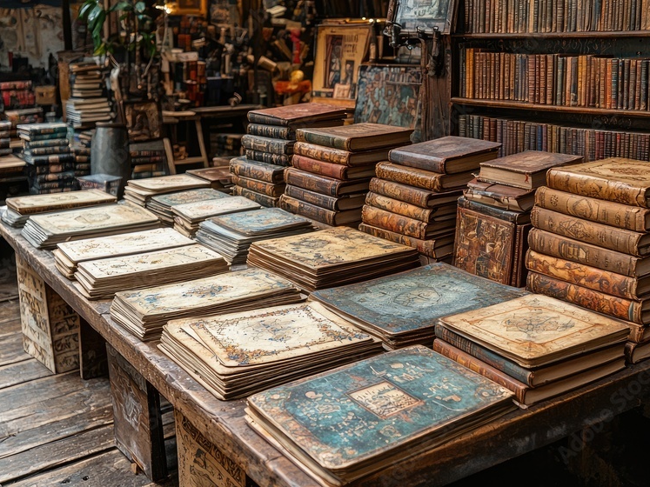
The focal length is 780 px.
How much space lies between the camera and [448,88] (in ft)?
11.6

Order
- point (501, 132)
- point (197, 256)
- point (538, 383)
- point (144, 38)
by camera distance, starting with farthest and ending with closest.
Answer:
1. point (144, 38)
2. point (501, 132)
3. point (197, 256)
4. point (538, 383)

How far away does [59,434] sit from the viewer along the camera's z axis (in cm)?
322

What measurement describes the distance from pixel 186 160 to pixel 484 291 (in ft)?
18.2

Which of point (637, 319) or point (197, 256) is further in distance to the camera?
point (197, 256)

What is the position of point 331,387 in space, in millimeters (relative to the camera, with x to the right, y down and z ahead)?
(14, 330, 1782)

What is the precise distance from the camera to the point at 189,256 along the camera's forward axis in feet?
9.08

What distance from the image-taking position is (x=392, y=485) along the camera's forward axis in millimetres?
1538

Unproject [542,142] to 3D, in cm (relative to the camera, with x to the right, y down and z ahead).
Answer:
(90, -42, 317)

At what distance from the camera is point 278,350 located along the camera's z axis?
194 centimetres

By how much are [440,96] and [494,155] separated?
84cm

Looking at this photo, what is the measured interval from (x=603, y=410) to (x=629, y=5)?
157 centimetres

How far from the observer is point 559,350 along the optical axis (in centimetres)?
176

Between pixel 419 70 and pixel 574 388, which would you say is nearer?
pixel 574 388

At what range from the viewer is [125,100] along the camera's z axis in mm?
6195

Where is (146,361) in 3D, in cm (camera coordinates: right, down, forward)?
(-49, 32, 215)

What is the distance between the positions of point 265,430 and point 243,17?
6.53 meters

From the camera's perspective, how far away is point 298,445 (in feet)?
5.11

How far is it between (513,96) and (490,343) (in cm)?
172

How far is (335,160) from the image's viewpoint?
3.12m

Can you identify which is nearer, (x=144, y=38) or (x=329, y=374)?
(x=329, y=374)

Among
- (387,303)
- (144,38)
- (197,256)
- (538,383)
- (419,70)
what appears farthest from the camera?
(144,38)

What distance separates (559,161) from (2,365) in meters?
2.89
